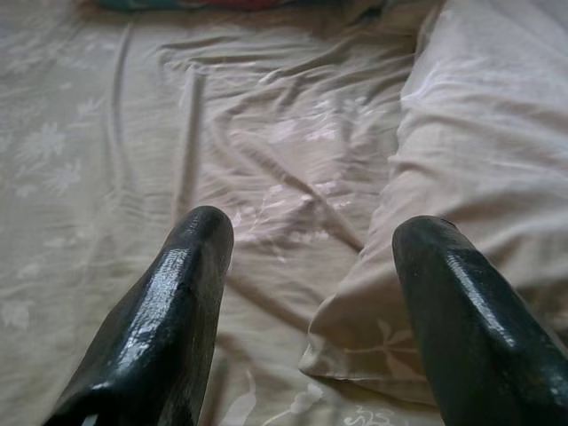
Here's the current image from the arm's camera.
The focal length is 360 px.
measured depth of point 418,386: 30.0 cm
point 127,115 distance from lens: 60.1 cm
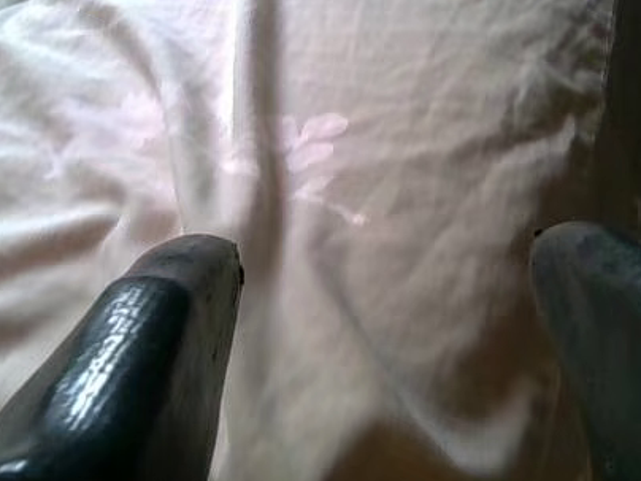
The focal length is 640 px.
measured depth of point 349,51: 25.8 cm
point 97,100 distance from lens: 26.4 cm
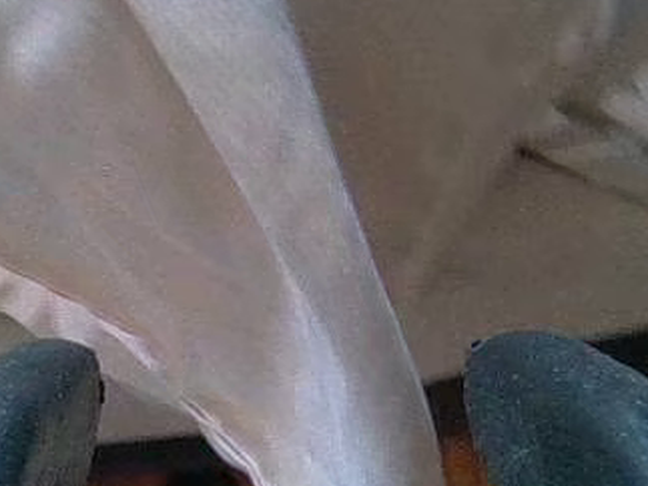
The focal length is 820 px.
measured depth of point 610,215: 23.9 cm
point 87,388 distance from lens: 9.4 cm
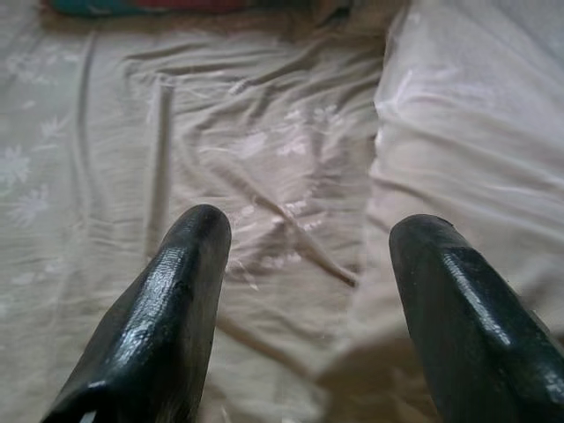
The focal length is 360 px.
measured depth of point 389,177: 35.2 cm
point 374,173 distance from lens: 37.6 cm
